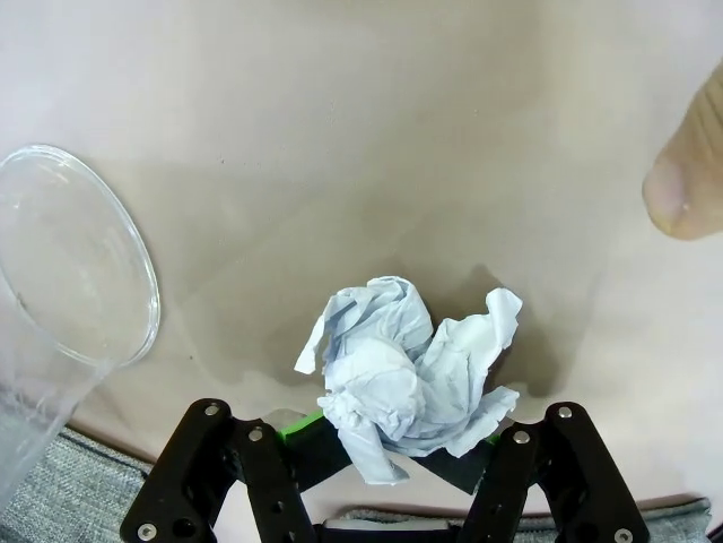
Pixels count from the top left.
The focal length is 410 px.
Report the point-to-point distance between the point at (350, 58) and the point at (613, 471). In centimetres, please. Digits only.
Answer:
12.0
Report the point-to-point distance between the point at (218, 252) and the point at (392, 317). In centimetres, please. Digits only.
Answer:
5.0
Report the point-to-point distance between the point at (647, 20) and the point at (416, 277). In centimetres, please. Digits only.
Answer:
10.6
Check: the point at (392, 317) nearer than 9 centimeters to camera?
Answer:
No
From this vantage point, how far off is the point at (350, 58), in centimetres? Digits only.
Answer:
8.6
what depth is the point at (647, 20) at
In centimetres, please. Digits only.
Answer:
8.0
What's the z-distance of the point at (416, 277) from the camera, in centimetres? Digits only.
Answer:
11.1
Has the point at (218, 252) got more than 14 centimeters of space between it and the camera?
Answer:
No
